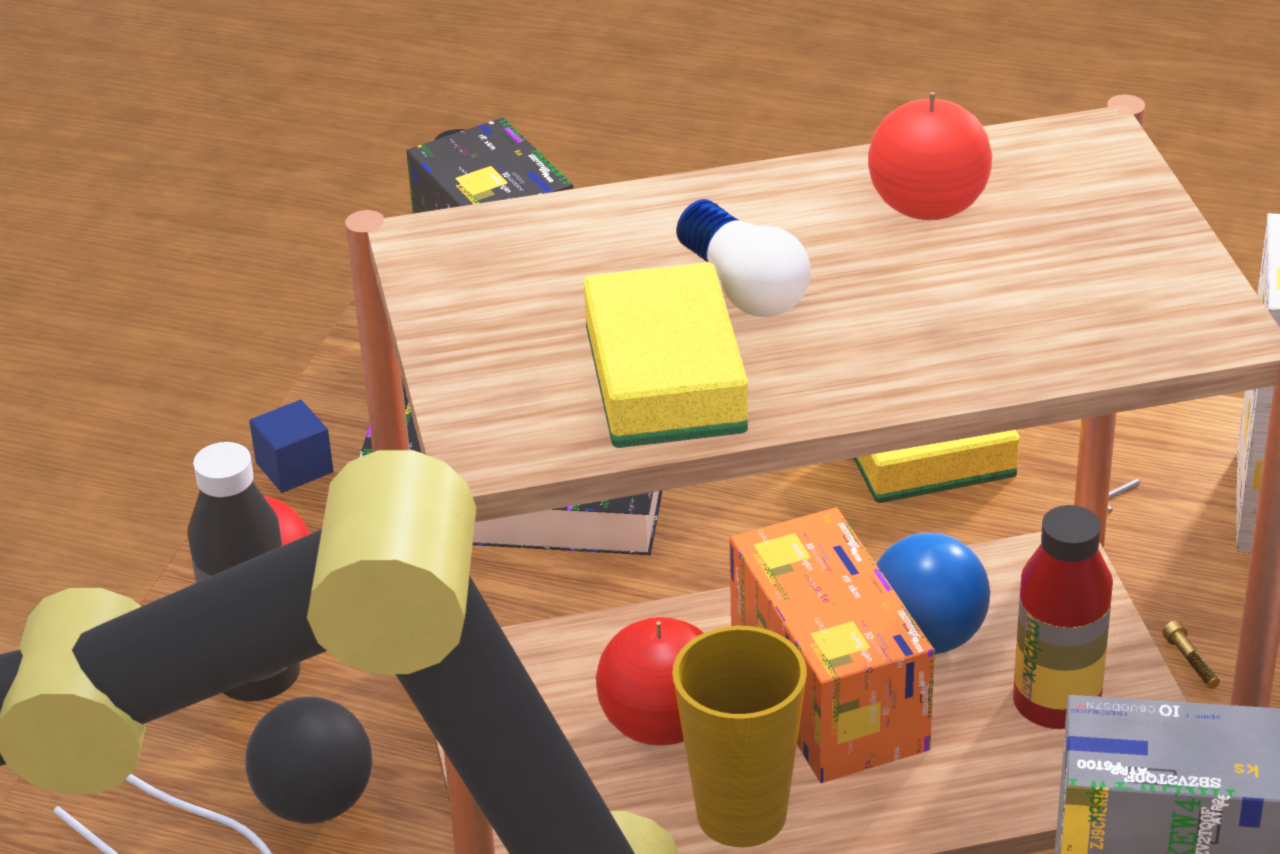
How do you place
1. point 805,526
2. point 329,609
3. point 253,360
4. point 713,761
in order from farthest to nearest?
1. point 253,360
2. point 805,526
3. point 713,761
4. point 329,609

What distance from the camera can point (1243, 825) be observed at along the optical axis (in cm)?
119.8

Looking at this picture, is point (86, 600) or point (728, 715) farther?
point (728, 715)

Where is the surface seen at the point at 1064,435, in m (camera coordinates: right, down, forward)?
(0.261, 0.005, 1.712)

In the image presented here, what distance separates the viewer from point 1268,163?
11.127 feet

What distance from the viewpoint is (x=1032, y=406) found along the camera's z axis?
125.6 cm

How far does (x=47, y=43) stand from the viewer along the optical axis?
371.5 centimetres

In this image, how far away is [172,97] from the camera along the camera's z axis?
3.597m

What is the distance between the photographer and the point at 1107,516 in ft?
5.417

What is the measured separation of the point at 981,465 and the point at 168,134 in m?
2.063

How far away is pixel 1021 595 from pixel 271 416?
494mm

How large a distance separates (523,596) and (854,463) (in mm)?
228

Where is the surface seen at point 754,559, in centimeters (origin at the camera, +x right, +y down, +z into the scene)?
(6.2, 7.1, 149.7)

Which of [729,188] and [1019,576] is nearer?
[729,188]

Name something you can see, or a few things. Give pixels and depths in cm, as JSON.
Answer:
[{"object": "box", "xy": [838, 641], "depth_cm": 144.5}, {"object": "sponge", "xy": [665, 355], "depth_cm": 124.1}]

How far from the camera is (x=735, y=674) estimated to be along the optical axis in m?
1.428

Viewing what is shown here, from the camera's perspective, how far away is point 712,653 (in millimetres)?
1417

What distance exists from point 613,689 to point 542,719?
28.4cm
